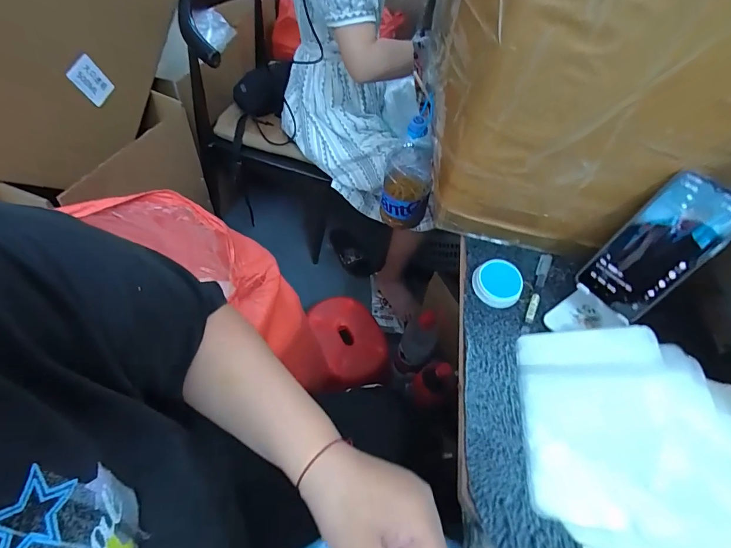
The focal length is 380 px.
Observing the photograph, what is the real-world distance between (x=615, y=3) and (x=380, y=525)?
0.469 meters

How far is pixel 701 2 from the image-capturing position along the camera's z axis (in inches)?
12.39

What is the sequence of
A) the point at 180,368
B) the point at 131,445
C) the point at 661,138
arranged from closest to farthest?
the point at 131,445 < the point at 180,368 < the point at 661,138

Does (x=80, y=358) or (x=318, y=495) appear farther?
(x=318, y=495)

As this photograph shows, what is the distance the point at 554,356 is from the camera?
452 millimetres

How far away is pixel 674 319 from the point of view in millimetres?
575

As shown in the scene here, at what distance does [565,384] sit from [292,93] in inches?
35.72

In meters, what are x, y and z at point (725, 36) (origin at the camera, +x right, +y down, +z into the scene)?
(0.305, -0.203, 0.321)

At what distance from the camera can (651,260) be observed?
43.2 centimetres

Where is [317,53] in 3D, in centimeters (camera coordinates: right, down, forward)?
(-11.7, -53.3, 88.0)

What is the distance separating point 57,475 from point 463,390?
364 mm

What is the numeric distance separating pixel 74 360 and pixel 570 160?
50.0cm

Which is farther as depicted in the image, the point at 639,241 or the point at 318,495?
the point at 639,241

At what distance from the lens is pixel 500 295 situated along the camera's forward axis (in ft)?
1.643

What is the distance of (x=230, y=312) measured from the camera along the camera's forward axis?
1.327 feet

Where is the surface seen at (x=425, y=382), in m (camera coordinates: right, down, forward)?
(0.135, 0.244, 0.886)

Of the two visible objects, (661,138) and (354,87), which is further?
(354,87)

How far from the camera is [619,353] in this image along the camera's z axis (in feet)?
1.398

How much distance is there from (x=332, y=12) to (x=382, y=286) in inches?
30.95

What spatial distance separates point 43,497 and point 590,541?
422 mm

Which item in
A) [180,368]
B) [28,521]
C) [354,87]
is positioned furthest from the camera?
[354,87]

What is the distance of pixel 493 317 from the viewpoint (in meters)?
0.495

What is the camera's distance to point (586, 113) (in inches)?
15.71
